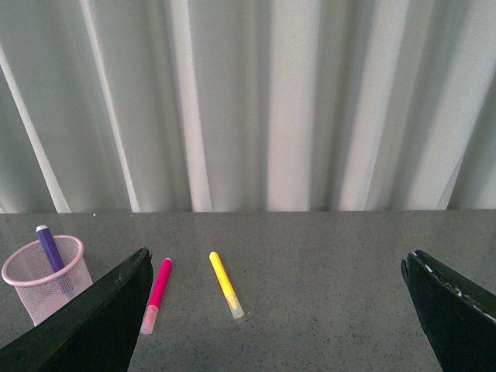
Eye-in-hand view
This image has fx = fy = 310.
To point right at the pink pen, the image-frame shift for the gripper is down.
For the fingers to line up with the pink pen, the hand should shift 14.0 centimeters to the left.
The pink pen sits 42.2 centimeters from the camera.
